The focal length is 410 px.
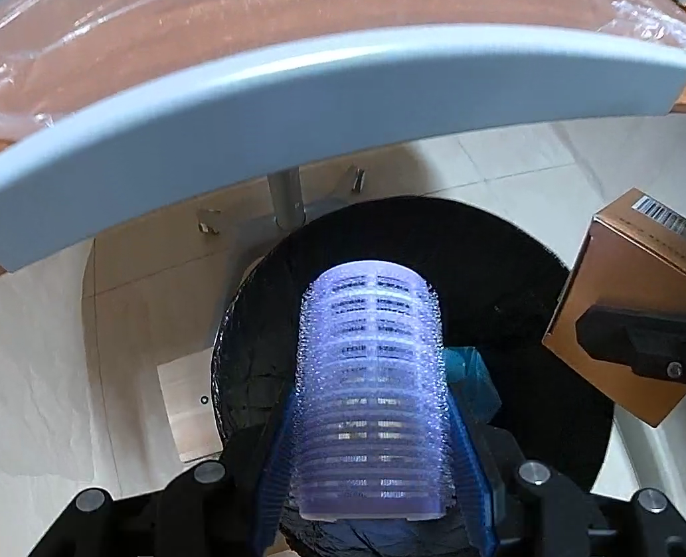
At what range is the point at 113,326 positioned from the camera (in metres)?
0.927

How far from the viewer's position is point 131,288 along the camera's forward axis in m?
0.975

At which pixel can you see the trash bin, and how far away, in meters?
(506, 264), 0.269 meters

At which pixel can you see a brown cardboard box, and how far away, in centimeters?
[605,291], 10.6 centimeters

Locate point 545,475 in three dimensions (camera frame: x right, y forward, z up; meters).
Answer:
(0.041, 0.068, -0.040)

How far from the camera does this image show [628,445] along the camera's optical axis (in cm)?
80.3

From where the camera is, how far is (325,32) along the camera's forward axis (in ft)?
0.432

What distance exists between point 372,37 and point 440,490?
0.373ft

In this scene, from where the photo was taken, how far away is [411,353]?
0.100 metres

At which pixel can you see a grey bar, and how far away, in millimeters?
(306, 111), 103 millimeters

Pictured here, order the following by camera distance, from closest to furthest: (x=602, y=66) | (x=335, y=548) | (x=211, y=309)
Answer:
1. (x=602, y=66)
2. (x=335, y=548)
3. (x=211, y=309)

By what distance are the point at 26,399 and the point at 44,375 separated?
45 mm

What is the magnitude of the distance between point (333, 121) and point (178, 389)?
1.368ft

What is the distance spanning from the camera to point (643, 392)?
100 millimetres

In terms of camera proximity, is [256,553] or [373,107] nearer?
[256,553]

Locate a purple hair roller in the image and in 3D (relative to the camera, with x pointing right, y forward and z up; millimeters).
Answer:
[371, 385], at (7, 94, -25)

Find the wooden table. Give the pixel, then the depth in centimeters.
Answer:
[306, 0], 14.7 centimeters

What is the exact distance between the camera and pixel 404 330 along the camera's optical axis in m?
0.103

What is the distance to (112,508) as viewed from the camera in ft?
0.206

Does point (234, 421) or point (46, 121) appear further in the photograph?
point (234, 421)

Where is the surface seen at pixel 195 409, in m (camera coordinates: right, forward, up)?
(-0.169, 0.424, -0.145)

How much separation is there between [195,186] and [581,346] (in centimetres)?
12.7
